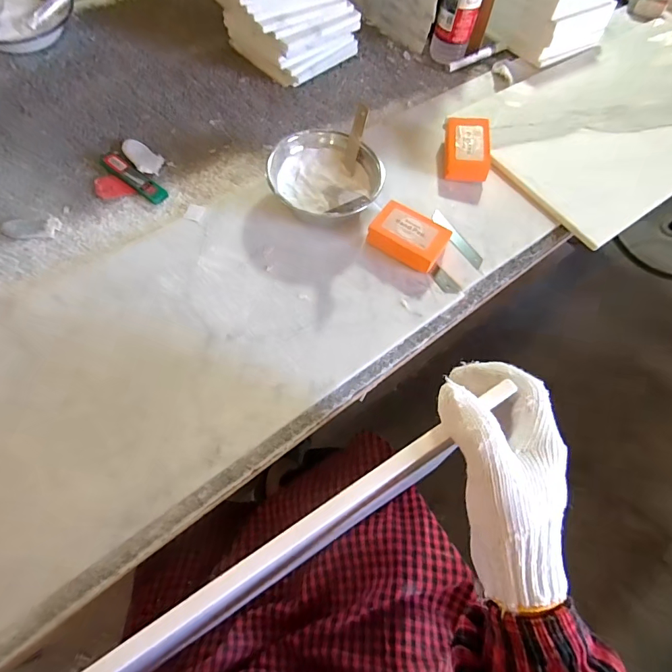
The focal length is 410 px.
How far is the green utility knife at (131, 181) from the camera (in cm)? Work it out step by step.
Edge pixels: (103, 155), (163, 201)
Physical size across the line of sight ≈ 10.3 cm
Apparent size = sqrt((163 - 103)^2 + (201 - 155)^2) = 76 px
Distance from the camera = focal length * physical size / apparent size = 410 * 10.3 / 76 = 55.6 cm
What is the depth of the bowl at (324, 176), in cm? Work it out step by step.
Edge pixels: (265, 175), (385, 175)
Physical size across the line of sight ≈ 15.9 cm
Apparent size = 385 - 265 = 120 px
Distance from the camera = focal length * physical size / apparent size = 410 * 15.9 / 120 = 54.3 cm
